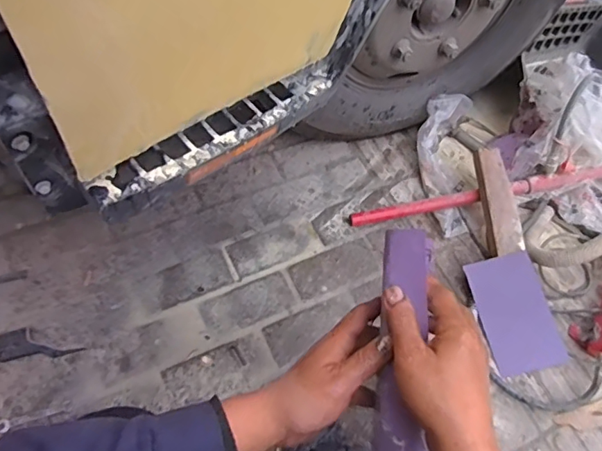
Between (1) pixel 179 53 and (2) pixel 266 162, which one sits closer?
(1) pixel 179 53

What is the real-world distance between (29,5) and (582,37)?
5.049ft

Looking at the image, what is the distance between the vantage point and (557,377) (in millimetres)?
970

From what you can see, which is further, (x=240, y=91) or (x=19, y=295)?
(x=19, y=295)

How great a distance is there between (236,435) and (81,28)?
371mm

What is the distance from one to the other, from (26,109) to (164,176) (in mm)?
173

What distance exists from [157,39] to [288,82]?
10.10 inches

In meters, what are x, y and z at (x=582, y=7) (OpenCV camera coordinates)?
(0.772, -0.598, 1.356)

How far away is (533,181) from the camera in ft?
3.75

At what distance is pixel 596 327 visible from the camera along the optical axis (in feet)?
3.19

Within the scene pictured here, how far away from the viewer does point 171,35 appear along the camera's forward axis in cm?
48.5

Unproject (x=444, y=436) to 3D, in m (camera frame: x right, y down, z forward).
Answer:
(0.109, 0.160, 0.384)

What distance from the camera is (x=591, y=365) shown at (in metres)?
0.97

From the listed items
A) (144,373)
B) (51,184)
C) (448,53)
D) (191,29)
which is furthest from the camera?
(448,53)

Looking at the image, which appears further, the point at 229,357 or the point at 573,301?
the point at 573,301

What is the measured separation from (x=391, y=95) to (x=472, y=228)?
0.36m

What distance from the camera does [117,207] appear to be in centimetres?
60.3

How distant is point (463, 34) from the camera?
40.09 inches

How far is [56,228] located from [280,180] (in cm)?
49.2

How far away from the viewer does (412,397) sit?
1.336ft

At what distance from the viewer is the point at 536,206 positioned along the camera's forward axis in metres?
1.16

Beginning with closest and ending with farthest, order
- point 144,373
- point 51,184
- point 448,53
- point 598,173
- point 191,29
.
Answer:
1. point 191,29
2. point 51,184
3. point 144,373
4. point 448,53
5. point 598,173

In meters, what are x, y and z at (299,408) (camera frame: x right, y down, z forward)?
(-0.001, 0.163, 0.453)
